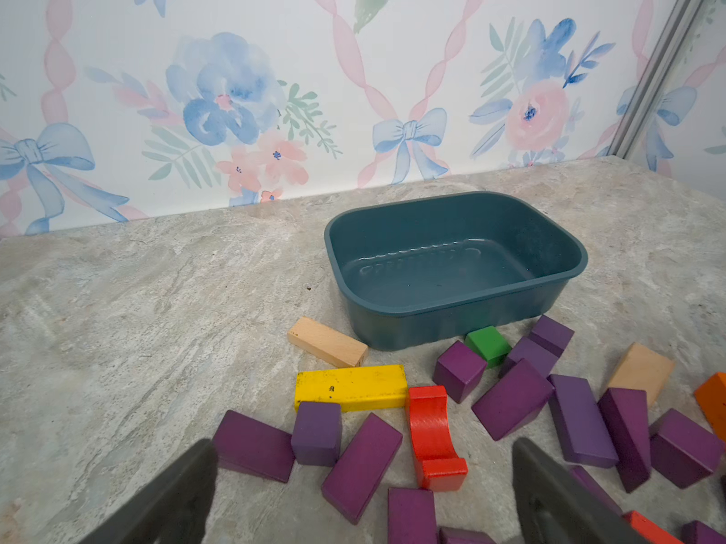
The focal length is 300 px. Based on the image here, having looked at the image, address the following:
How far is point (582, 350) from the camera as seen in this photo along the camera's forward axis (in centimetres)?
28.4

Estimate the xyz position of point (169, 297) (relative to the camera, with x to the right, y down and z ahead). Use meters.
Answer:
(-0.217, 0.027, 0.346)

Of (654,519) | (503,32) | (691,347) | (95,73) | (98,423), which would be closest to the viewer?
(654,519)

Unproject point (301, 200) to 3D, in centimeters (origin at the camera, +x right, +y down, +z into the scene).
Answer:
(-10.3, -11.2, 51.6)

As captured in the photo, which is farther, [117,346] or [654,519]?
[117,346]

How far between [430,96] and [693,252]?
427 mm

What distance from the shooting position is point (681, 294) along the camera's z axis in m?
0.335

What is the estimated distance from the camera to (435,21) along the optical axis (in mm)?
468

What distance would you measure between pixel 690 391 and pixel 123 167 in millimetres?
713

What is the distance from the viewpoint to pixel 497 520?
190 mm

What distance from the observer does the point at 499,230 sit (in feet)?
1.274

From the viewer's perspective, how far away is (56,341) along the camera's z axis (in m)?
0.303

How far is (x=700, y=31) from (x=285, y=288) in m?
0.827

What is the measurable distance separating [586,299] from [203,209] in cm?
56.9

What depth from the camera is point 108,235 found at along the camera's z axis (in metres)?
0.440

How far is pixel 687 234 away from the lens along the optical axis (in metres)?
0.421

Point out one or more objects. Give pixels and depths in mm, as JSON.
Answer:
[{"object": "yellow bar", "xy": [350, 385], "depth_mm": 245}, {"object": "red arch block", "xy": [430, 434], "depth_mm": 219}, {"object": "green cube", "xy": [488, 344], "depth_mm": 272}]

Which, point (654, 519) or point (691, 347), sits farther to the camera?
point (691, 347)
